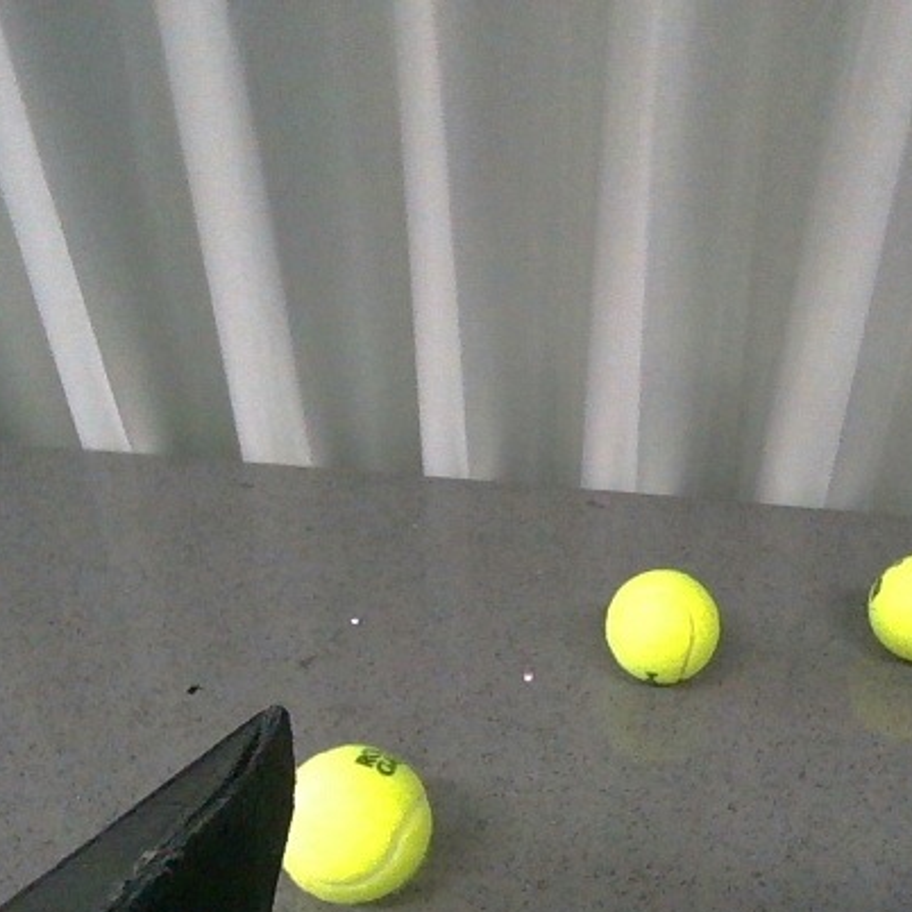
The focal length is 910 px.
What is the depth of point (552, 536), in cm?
69.3
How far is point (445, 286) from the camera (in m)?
0.671
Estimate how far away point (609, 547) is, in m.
0.680
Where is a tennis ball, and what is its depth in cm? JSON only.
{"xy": [359, 833], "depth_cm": 37.5}
